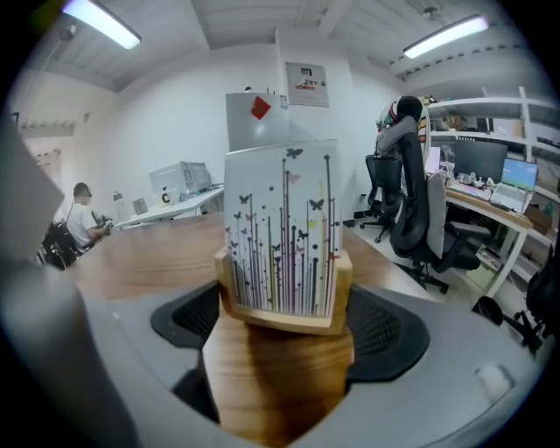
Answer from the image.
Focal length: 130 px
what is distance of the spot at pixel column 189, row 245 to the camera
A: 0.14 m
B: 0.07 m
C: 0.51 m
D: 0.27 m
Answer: D
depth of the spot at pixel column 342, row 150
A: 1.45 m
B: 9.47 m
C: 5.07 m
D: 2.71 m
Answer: A
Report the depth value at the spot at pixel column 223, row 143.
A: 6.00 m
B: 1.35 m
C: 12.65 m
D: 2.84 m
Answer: B
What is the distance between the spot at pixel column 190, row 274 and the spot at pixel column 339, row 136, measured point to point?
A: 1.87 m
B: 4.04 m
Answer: A
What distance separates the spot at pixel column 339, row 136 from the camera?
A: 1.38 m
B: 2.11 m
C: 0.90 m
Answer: A
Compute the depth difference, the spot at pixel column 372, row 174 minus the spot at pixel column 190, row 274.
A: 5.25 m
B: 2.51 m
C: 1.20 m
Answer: C
